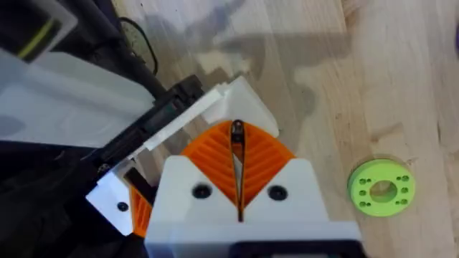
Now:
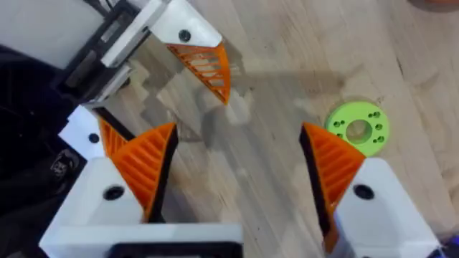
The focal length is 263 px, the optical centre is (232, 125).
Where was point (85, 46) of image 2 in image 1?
[130, 127]
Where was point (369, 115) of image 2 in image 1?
[397, 178]
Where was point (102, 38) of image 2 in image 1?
[150, 120]
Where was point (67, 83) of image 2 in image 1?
[103, 158]
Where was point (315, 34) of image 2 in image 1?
[357, 86]
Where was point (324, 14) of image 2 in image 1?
[372, 68]
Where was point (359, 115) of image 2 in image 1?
[387, 176]
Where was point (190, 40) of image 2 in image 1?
hidden
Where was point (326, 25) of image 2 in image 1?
[371, 79]
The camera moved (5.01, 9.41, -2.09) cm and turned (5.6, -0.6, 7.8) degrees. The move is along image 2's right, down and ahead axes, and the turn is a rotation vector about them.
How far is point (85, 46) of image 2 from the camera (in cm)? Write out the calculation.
Match in image 1: (130, 127)
Lens distortion: small
With the camera's turn undone = (130, 127) rotated by (-5.6, 0.6, -7.8) degrees = (135, 166)
Shift in y = 166 − 46 = 120 px
Pixels from centre = 166 − 125 = 41 px
Depth = (focal length × move down − pixels from centre × move ahead) ÷ shift = (263 × 9.41 − 41 × (-2.09)) ÷ 120 = (2474.83 − (-85.69)) ÷ 120 = 2560.52 ÷ 120 = 21.3 cm
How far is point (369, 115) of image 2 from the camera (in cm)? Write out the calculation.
Match in image 1: (397, 178)
Lens distortion: small
With the camera's turn undone = (397, 178) rotated by (-5.6, 0.6, -7.8) degrees = (412, 182)
Shift in y = 182 − 115 = 67 px
Pixels from centre = 182 − 125 = 57 px
Depth = (focal length × move down − pixels from centre × move ahead) ÷ shift = (263 × 9.41 − 57 × (-2.09)) ÷ 67 = (2474.83 − (-119.13)) ÷ 67 = 2593.96 ÷ 67 = 38.7 cm
